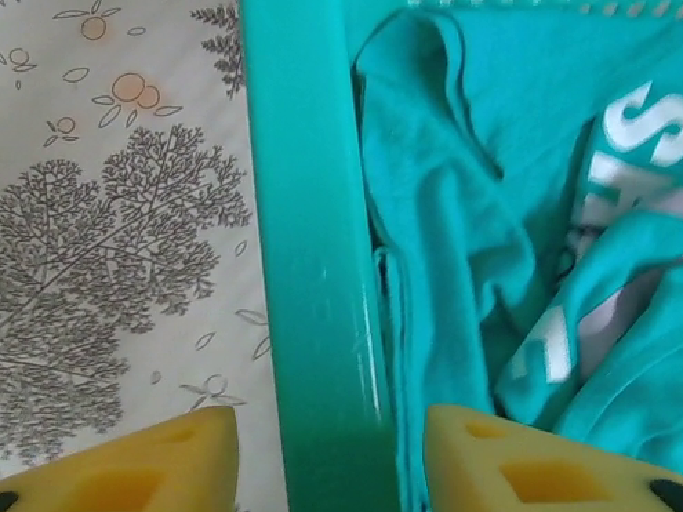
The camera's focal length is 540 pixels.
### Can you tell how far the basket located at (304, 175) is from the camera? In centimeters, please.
Approx. 8.5 centimeters.

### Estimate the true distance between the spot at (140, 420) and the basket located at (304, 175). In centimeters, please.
Approx. 12.6 centimeters.

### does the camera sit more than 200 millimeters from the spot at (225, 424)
No.

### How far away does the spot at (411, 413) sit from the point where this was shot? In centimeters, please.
Approx. 18.1 centimeters.

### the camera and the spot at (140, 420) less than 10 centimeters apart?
No.

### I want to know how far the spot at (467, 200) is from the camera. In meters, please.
Approx. 0.186 meters.

